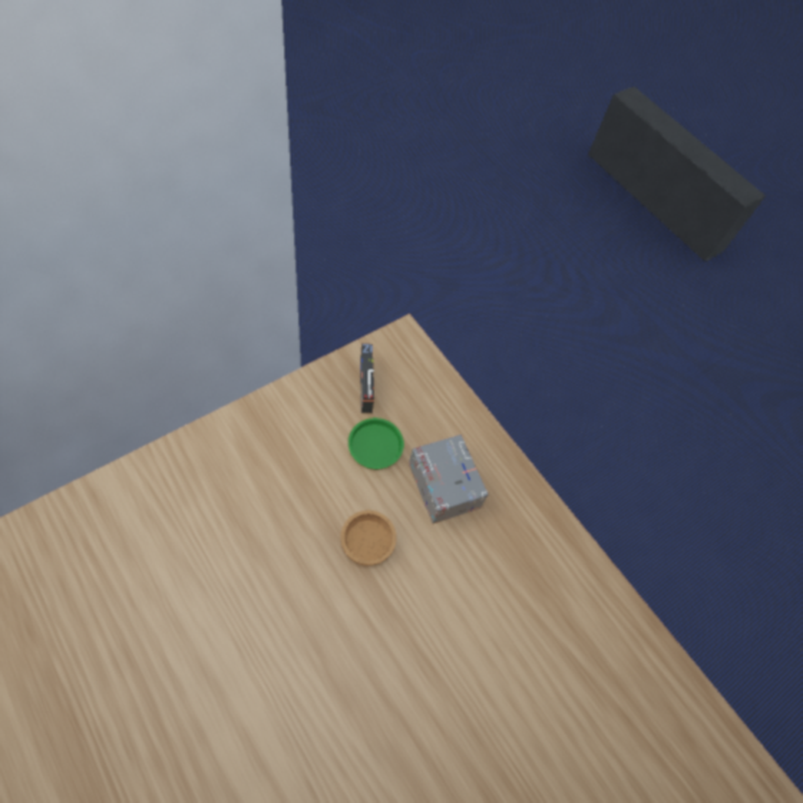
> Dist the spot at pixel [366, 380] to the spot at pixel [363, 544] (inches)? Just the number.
8.0
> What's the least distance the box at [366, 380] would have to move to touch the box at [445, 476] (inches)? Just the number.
3.3
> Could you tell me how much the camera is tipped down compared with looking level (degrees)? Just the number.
60
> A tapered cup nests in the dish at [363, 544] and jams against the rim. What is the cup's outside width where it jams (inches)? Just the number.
2.2
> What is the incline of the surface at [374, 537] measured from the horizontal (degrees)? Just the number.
0
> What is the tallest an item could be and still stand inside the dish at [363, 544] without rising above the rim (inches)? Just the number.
0.6
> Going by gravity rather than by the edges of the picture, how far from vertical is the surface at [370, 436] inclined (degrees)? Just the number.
90
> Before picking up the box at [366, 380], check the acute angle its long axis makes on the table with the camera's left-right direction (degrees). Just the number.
87
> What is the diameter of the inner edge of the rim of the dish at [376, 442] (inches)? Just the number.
2.5
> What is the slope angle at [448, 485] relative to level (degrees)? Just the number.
0
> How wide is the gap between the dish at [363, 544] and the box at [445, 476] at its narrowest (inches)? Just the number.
1.9
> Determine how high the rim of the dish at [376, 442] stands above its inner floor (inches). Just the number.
0.3
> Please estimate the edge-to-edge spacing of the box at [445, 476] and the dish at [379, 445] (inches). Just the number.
0.5
